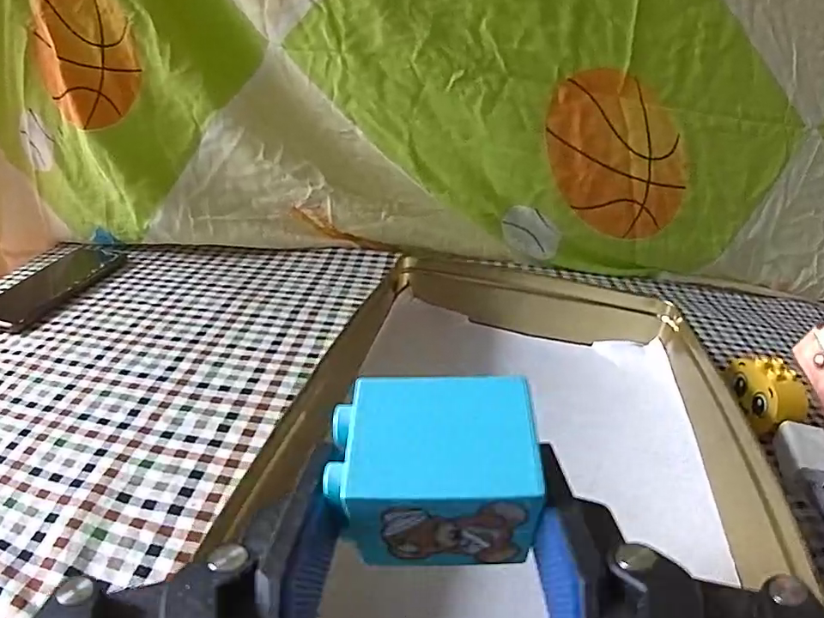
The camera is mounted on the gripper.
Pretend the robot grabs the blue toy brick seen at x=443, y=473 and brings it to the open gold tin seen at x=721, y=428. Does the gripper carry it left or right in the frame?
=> Right.
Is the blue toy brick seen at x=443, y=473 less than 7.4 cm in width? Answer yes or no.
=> Yes.
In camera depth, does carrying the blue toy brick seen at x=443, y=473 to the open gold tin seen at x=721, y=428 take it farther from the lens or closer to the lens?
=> Farther.
